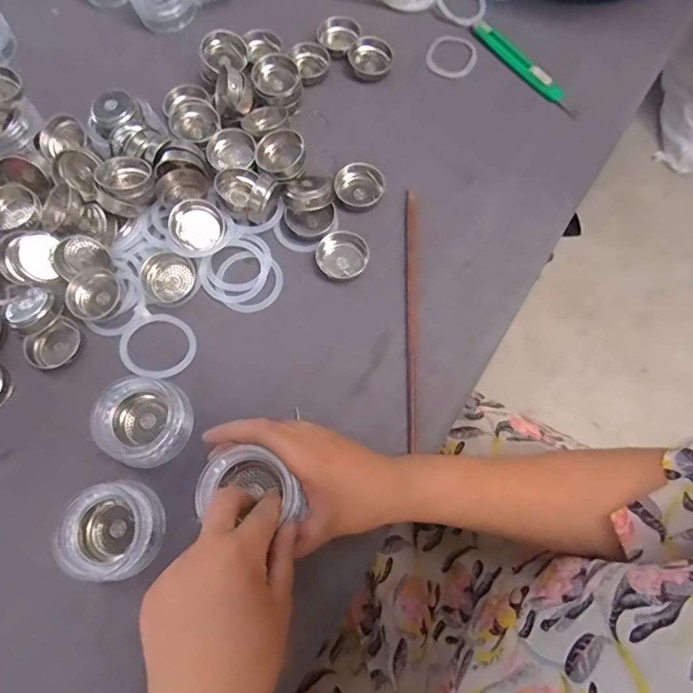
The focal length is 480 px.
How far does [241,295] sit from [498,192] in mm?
254

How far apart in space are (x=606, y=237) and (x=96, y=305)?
1.14 m

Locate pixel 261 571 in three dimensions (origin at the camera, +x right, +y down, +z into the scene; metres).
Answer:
(-0.043, 0.114, 0.244)

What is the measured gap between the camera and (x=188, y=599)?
0.773ft

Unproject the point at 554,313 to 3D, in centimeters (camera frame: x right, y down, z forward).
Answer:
(49.6, -8.0, 114.5)

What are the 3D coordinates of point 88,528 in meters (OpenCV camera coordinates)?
(-0.184, 0.130, 0.341)

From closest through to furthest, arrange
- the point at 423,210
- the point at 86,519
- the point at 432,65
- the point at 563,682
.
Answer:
the point at 563,682, the point at 86,519, the point at 423,210, the point at 432,65

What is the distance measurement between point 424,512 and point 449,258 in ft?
0.72

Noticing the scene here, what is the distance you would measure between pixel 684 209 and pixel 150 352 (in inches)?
58.34

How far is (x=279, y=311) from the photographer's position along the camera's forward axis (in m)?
0.41

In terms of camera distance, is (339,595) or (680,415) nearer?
(339,595)

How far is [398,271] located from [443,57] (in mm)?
246

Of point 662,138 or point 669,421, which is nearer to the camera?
point 669,421

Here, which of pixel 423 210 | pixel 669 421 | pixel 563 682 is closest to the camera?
pixel 563 682

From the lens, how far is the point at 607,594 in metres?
0.26

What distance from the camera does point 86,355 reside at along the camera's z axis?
404 millimetres

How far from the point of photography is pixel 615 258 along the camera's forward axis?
115.5 cm

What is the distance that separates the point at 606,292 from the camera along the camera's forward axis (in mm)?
1148

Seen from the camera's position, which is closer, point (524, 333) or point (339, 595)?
point (339, 595)

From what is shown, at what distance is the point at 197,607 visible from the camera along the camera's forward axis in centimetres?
23.1

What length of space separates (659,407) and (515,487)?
3.081 feet

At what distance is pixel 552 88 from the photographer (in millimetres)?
465

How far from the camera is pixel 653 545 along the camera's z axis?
29.1 centimetres
